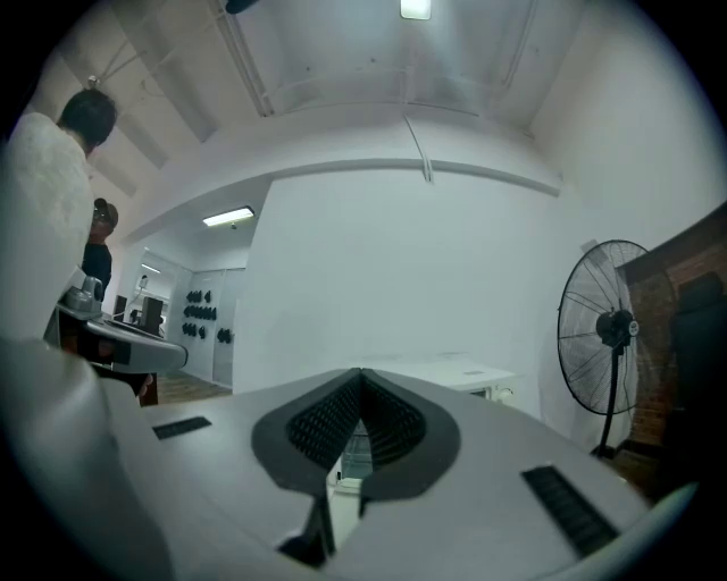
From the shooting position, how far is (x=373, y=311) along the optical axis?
71.0cm

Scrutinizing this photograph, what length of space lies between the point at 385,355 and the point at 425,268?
41.7 cm

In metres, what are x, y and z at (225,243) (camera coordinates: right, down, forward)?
(-3.083, -0.984, 3.128)

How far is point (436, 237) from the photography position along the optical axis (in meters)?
0.780

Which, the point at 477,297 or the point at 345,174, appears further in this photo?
the point at 345,174

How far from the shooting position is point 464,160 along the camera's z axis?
86.0cm

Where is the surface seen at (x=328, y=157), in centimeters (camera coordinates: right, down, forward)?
(-22.7, -83.7, 92.9)

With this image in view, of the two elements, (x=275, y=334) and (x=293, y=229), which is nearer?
(x=275, y=334)

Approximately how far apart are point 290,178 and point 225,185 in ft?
1.862

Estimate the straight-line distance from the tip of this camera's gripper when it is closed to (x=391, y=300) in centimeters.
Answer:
62.3

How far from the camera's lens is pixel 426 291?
71.6 centimetres

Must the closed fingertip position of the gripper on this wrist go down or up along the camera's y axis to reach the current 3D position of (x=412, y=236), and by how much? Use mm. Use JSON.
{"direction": "up", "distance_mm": 299}

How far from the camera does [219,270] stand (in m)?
3.027

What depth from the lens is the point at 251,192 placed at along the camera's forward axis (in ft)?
3.495

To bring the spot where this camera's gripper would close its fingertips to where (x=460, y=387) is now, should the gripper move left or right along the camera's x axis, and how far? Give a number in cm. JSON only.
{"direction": "right", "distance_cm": 20.7}

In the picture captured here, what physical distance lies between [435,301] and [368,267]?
12.99 inches

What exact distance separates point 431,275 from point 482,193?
26.74 inches

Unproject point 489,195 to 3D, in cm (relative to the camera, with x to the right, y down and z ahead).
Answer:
(76.5, -56.5, 83.9)

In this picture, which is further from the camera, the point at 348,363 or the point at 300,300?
the point at 300,300

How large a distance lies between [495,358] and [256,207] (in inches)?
135.07

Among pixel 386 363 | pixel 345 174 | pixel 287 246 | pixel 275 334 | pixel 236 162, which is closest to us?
pixel 386 363

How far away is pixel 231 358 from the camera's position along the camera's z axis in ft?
8.219

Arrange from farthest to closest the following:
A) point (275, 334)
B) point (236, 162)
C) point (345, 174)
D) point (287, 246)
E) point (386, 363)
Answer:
point (236, 162) > point (345, 174) > point (287, 246) > point (275, 334) > point (386, 363)

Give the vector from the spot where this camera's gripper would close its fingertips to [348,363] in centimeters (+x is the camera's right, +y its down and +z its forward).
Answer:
(-5.9, 25.8, 55.5)

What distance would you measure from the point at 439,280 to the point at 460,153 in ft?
3.070

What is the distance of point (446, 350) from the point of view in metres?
0.645

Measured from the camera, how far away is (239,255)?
3.025 metres
